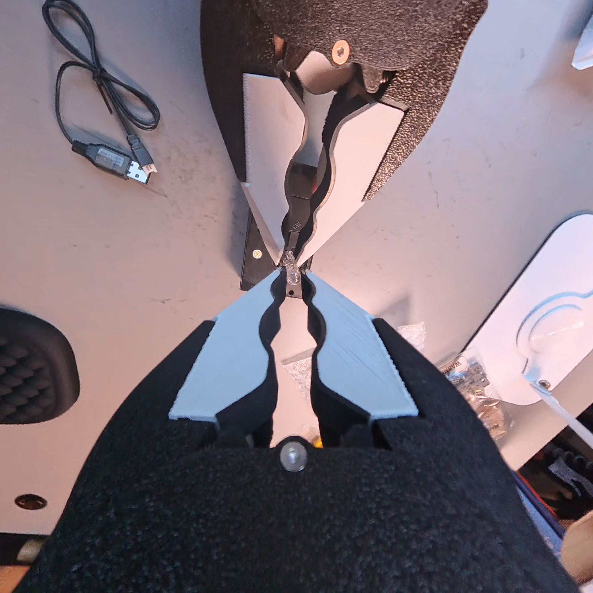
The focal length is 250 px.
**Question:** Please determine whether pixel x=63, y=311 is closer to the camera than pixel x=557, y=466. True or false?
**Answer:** True

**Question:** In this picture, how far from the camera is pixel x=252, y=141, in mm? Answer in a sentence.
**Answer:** The distance between the lens and pixel x=252, y=141 is 107 millimeters.

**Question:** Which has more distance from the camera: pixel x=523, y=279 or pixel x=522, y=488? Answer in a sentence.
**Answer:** In terms of distance to the camera, between pixel x=522, y=488 and pixel x=523, y=279 the larger belongs to pixel x=522, y=488.

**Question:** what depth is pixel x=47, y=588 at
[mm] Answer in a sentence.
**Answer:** The range from the camera to pixel x=47, y=588 is 39 millimeters.

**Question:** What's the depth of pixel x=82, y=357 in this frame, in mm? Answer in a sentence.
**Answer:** The camera sees pixel x=82, y=357 at a depth of 247 millimeters.

